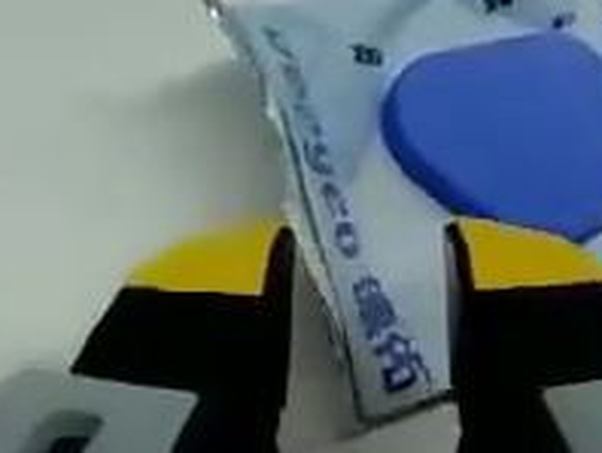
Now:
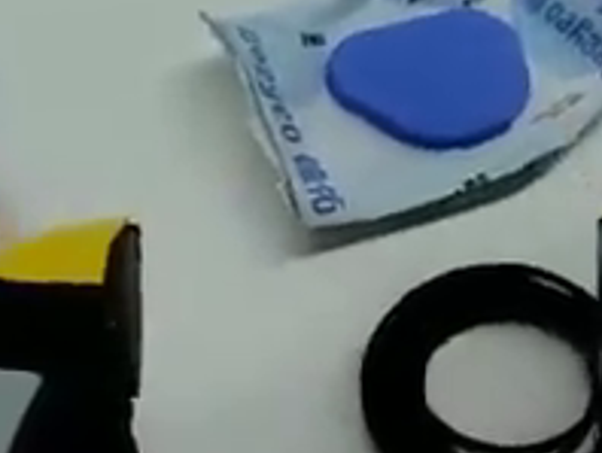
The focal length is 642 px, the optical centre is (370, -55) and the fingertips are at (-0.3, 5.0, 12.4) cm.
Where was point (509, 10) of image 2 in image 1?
out of view
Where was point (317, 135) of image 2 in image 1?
[380, 238]
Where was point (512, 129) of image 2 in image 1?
out of view
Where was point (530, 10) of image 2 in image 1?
out of view
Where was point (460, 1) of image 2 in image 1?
[550, 20]
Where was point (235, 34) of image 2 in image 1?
[260, 39]
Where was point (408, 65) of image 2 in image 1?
[492, 113]
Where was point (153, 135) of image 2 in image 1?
[120, 193]
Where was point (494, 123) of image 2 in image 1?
[598, 215]
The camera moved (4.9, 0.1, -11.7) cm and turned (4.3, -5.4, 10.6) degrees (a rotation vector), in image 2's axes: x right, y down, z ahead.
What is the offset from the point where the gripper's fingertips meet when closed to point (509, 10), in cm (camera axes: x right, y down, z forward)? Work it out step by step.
Match in image 1: out of view, so can't triangulate
Depth ≈ 35.9 cm
Right of the camera = (x - centre x) · depth / focal length = (509 - 370) · 35.9 / 642 = 7.8 cm
Down from the camera = (y - centre y) · depth / focal length = (10 - (-55)) · 35.9 / 642 = 3.6 cm
From the fingertips = (right, down, depth) - fingertips = (7.8, 3.6, 35.9) - (-0.3, 5.0, 12.4) = (8.1, -1.4, 23.5) cm
Between the fingers? no
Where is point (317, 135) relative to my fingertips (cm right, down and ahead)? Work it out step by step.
Match in image 1: (380, 238)
Lens distortion: noticeable, but triangulation still works here
Corrected for the turn = (380, 238) rotated by (-4.3, 5.4, -10.6) degrees = (503, 289)
Disparity in x = 503 - 317 = 186 px
Pixels from centre = 503 - 370 = 133 px
Depth = (focal length · move right - pixels from centre · move ahead) / disparity = (642 · 4.9 - 133 · (-11.7)) / 186 = (3145.8 - (-1556.1)) / 186 = 4701.9 / 186 = 25.3 cm
Right of the camera ≈ -2.1 cm
Down from the camera ≈ 7.7 cm
From the fingertips = (right, down, depth) - fingertips = (-2.1, 7.7, 25.3) - (-0.3, 5.0, 12.4) = (-1.8, 2.7, 12.9) cm
Between the fingers? no
